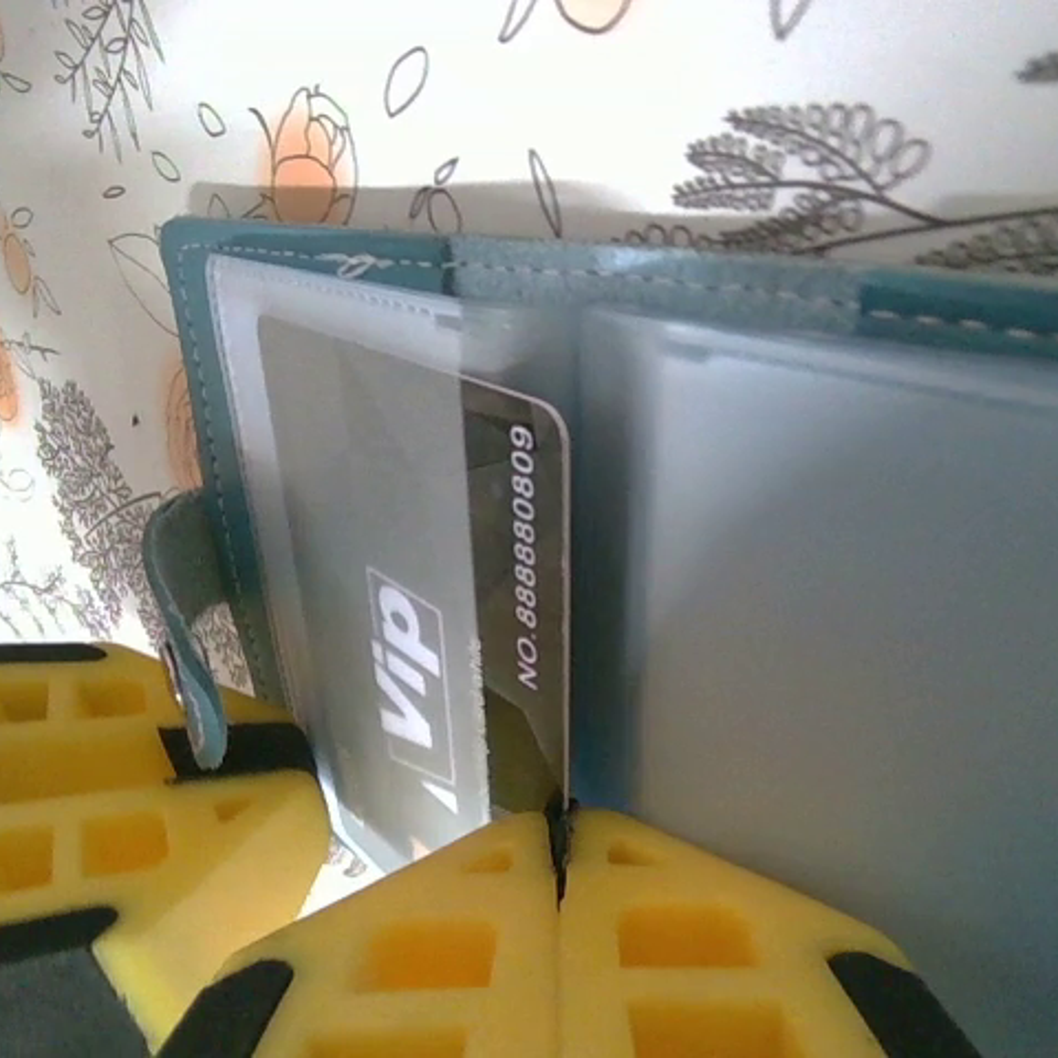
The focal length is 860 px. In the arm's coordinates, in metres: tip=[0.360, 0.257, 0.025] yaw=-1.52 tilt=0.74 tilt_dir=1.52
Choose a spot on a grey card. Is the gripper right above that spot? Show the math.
Grey card: at (508, 585)
Spot straight below the gripper: (629, 797)
Offset right in the picture ≈ -0.005 m
Offset up in the picture ≈ 0.030 m
Picture right, in the arm's axes = (cos(yaw), sin(yaw)) = (cos(-1.52), sin(-1.52)) = (0.051, -0.999)
Picture up, in the arm's axes = (-sin(yaw), cos(yaw)) = (0.999, 0.051)
Move = offset right · picture right + offset up · picture up = -0.005 · (0.051, -0.999) + 0.030 · (0.999, 0.051) = (0.030, 0.007) m
Target = tip + move = (0.360, 0.257) + (0.030, 0.007) = (0.390, 0.264) m
Length of the move = √(0.030² + 0.007²) = 0.031 m
Lined up (within 0.02 m)? 0.031 ≥ 0.02, so no
